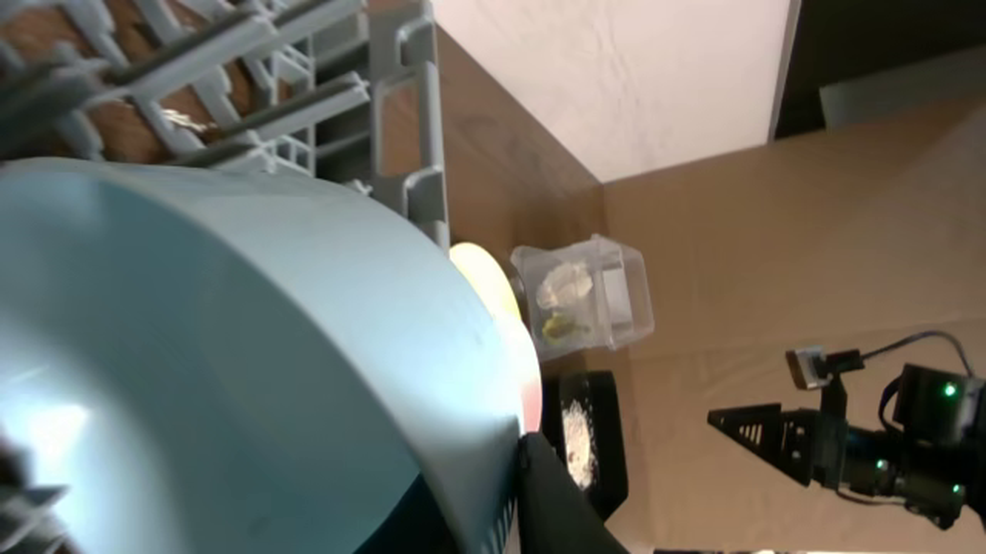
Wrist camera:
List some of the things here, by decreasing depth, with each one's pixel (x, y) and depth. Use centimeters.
1. black tray: [595, 391], 78.2 cm
2. clear plastic container: [593, 293], 60.2 cm
3. gray plastic dish rack: [288, 86], 30.6 cm

